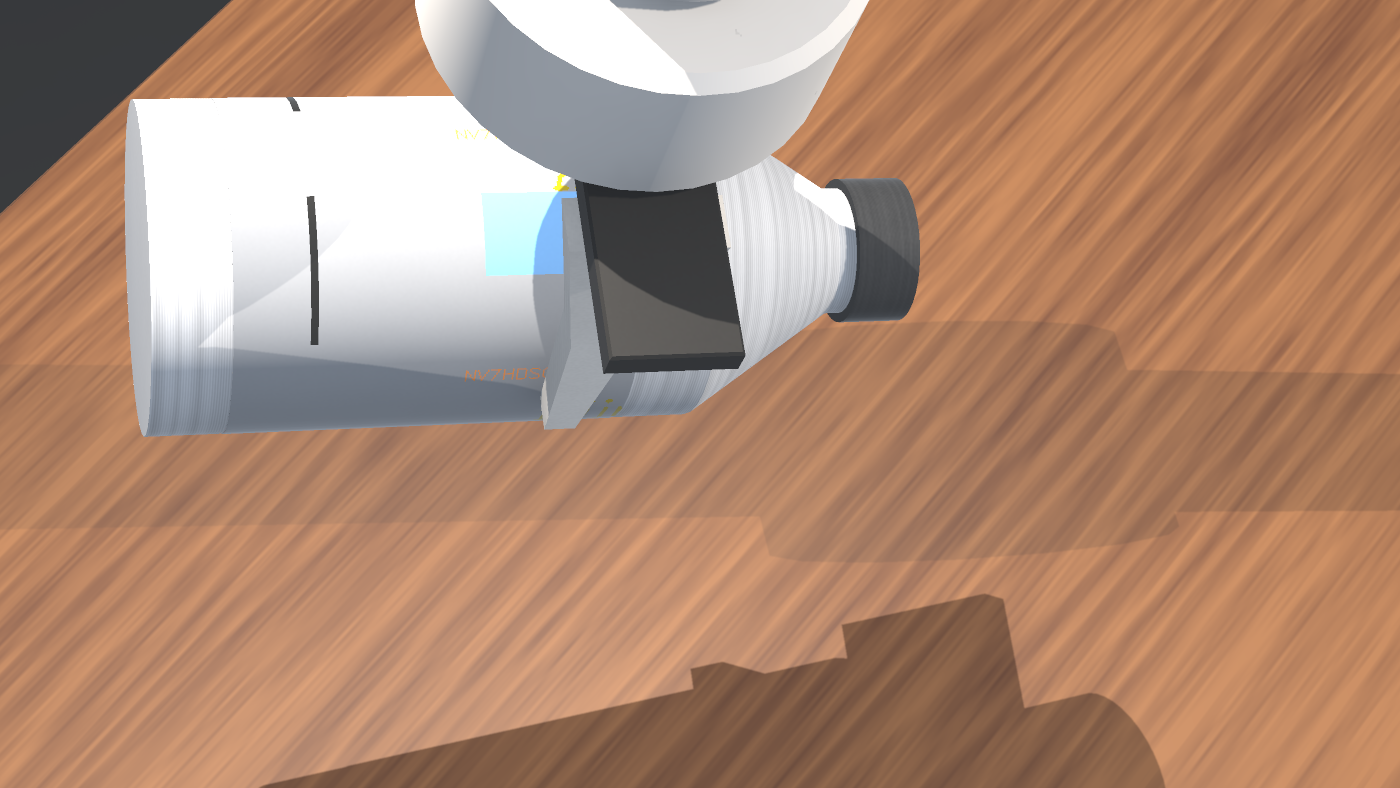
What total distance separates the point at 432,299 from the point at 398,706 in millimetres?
249

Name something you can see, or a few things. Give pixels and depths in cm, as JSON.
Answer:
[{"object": "bottle", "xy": [426, 267], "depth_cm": 50.1}]

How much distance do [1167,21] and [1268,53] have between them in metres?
0.03

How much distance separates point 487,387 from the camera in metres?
0.52

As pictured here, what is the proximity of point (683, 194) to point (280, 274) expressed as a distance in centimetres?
8.9

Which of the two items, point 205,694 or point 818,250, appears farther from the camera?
point 205,694

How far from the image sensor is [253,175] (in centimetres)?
49.6

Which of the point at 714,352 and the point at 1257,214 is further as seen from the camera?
the point at 1257,214

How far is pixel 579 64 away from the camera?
16.27 inches

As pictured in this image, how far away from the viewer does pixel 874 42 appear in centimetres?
83.1

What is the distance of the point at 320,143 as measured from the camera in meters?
0.50

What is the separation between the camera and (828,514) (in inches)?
29.59

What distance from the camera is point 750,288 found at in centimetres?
52.5

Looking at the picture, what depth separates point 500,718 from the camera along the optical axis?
2.378 feet

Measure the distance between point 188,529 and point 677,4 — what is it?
1.241ft

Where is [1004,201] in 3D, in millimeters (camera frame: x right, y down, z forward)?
(91, -58, 801)

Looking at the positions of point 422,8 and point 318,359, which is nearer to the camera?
point 422,8

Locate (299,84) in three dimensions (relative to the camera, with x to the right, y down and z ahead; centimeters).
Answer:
(-12.5, -9.6, 83.1)
